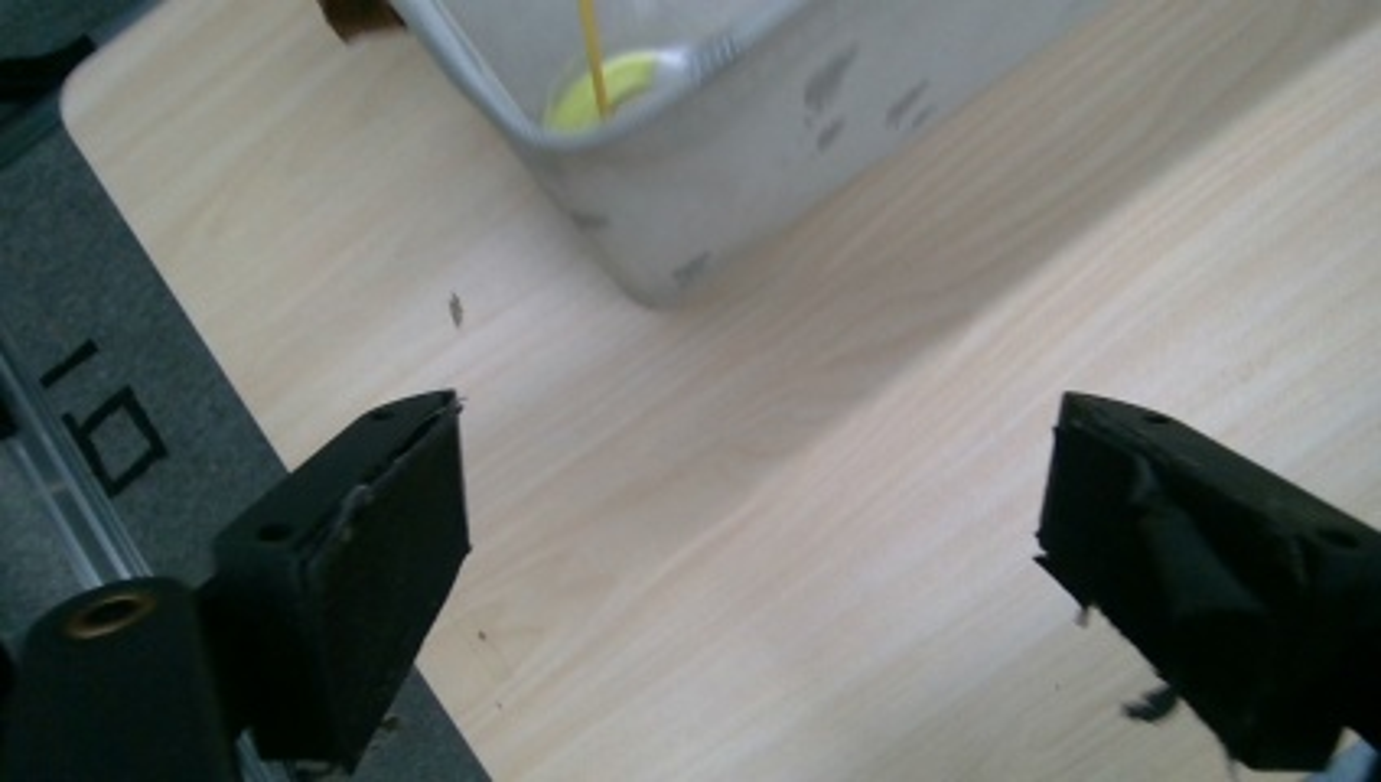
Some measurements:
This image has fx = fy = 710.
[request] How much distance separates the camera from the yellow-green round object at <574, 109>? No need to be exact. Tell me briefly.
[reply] From the lens, the yellow-green round object at <574, 109> is about 32cm away.
